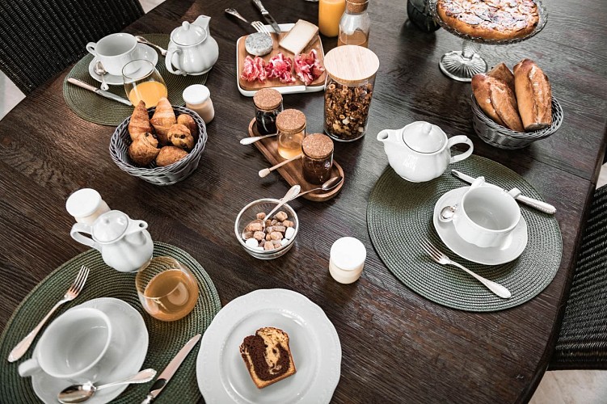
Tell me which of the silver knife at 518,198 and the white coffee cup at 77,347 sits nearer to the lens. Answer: The white coffee cup
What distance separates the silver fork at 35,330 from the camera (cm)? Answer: About 84.9 cm
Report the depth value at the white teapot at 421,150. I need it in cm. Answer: About 95.8 cm
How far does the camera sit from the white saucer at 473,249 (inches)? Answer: About 36.5 in
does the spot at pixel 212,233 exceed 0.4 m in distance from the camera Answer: Yes
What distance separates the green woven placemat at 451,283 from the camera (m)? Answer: About 0.902 m
